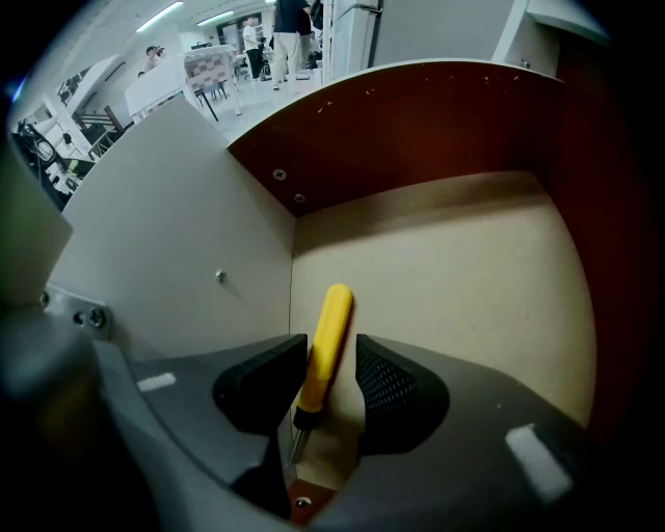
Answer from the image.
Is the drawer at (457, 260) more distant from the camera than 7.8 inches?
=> No
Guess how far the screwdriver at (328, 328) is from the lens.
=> 10.7 centimeters
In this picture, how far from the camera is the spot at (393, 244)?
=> 12.5 centimeters
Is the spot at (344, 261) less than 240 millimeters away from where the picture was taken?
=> Yes
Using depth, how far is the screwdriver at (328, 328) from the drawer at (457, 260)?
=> 11.0 centimeters
